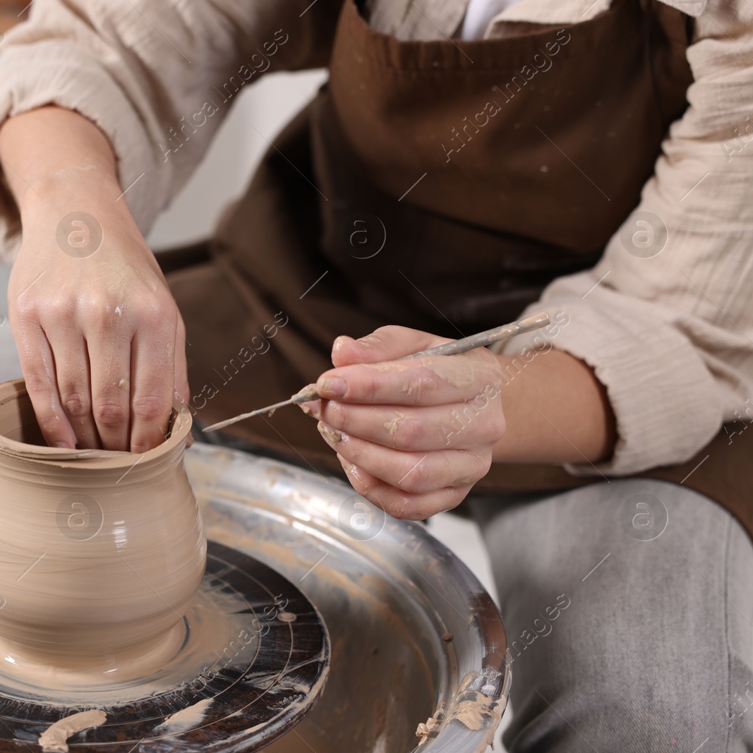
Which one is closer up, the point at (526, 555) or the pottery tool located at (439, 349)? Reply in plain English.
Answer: It looks like the pottery tool located at (439, 349) is nearer.
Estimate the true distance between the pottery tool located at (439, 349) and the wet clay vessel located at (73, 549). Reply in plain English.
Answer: Estimated: 19 centimetres.
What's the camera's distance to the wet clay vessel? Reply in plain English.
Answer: I'd estimate 63 centimetres.
